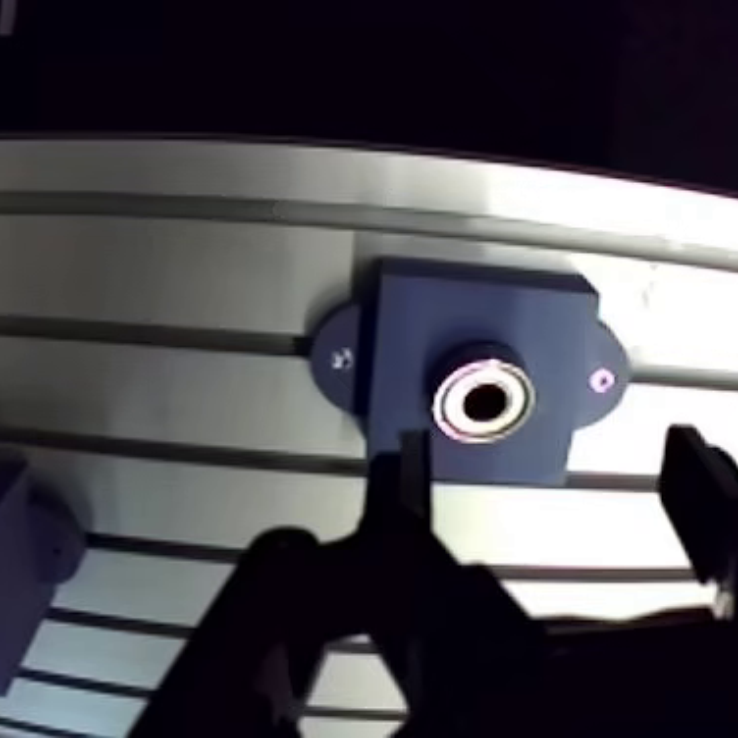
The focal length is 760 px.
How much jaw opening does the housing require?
7.9 centimeters
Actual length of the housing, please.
11.9 centimeters
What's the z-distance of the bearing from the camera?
26.2 centimeters
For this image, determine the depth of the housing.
25.1 centimeters
